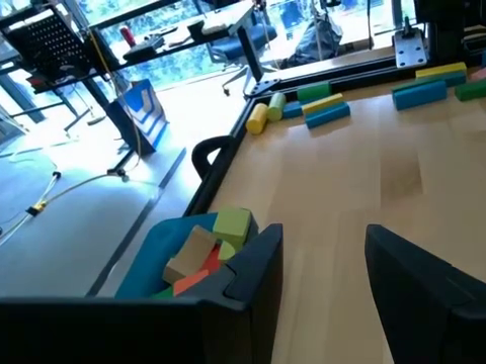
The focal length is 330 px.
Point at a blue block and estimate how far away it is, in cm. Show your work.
Position in the image: (430, 92)
Opposite edges: (394, 102), (447, 88)
Size in pixels = sqrt((447 - 394)**2 + (102 - 88)**2) = 55 px
Actual size ~ 7.9 cm
Depth = focal length * actual size / size in pixels = 330 * 7.9 / 55 = 47.4 cm
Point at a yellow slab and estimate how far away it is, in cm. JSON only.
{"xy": [453, 67], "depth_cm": 53.7}
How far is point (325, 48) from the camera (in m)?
2.870
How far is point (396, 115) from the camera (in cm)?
50.7
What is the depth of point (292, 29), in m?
3.212
